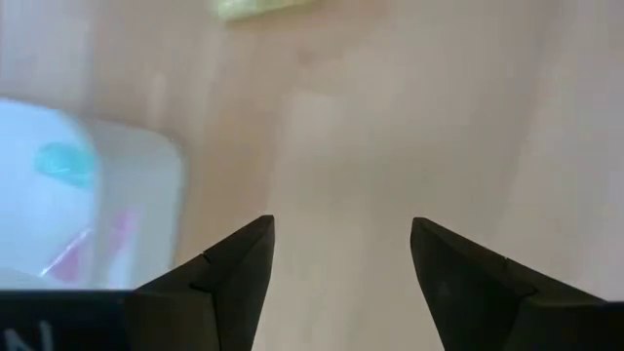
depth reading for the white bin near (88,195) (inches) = 8.4
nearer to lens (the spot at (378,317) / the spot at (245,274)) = spot at (245,274)
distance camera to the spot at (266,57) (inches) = 7.5
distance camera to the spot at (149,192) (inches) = 8.1
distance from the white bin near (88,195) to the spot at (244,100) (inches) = 5.0
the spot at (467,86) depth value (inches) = 7.0
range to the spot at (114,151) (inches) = 8.2
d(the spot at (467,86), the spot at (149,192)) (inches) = 8.1
